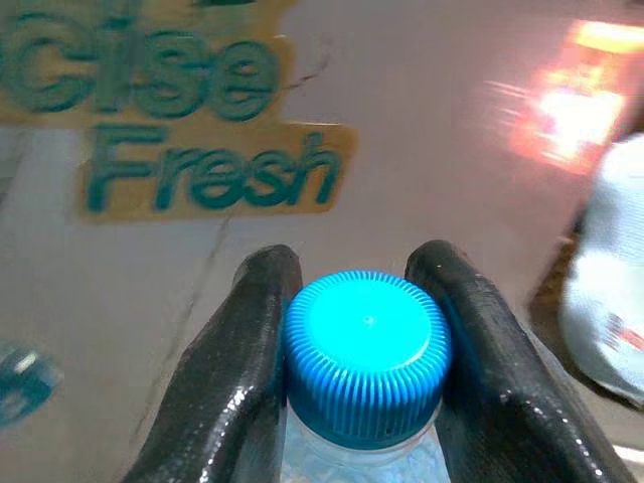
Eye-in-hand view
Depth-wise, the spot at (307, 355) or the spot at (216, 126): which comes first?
The spot at (307, 355)

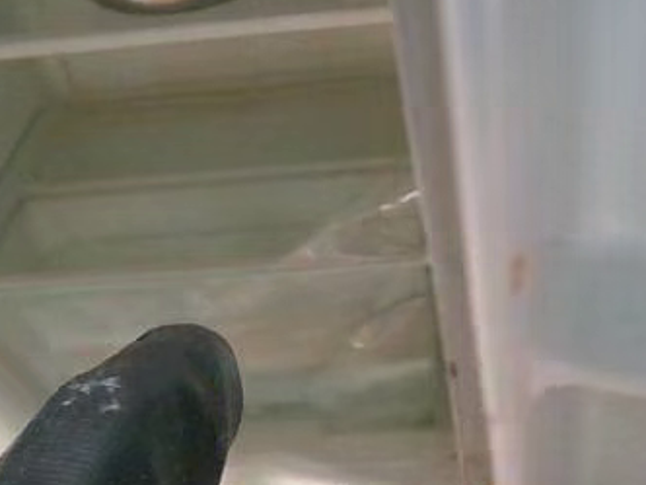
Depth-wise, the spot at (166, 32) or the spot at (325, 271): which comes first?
The spot at (166, 32)

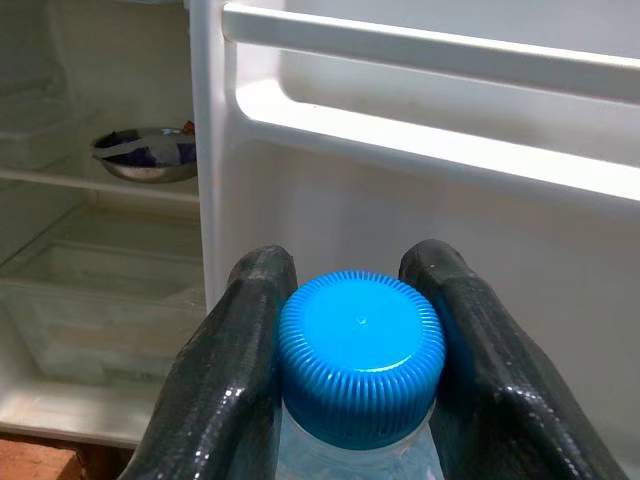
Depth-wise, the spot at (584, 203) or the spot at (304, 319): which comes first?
The spot at (304, 319)

